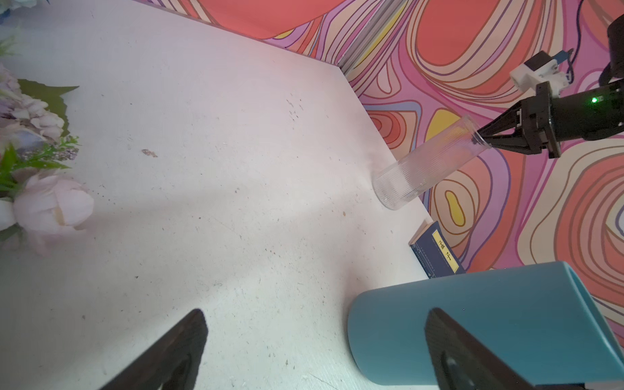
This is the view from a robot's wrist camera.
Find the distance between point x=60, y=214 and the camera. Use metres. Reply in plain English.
From where the picture was taken, point x=60, y=214 is about 0.151 m away.
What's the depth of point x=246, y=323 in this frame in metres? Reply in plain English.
In camera coordinates, point x=246, y=323 has a depth of 0.224 m.
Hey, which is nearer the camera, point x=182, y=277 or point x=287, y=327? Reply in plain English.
Between point x=182, y=277 and point x=287, y=327, the one closer to the camera is point x=182, y=277.
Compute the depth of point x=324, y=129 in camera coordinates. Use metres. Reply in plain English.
Point x=324, y=129 appears at a camera distance of 0.472 m.
